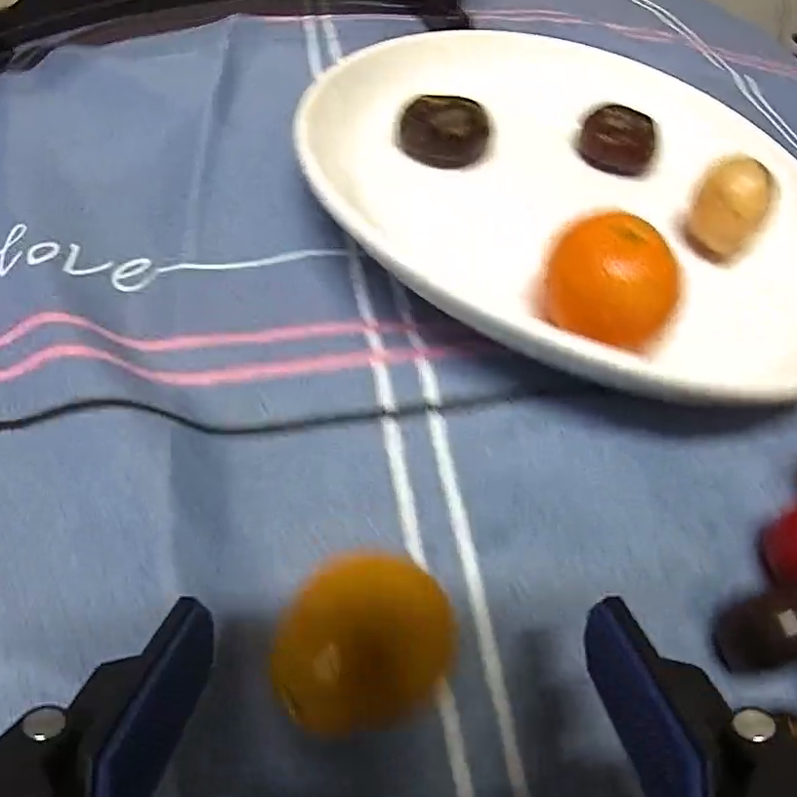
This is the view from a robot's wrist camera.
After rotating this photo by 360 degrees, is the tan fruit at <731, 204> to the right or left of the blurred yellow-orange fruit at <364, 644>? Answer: right
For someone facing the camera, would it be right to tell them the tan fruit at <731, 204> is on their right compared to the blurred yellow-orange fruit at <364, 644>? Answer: no
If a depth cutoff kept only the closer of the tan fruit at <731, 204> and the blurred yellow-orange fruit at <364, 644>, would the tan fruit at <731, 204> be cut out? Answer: yes
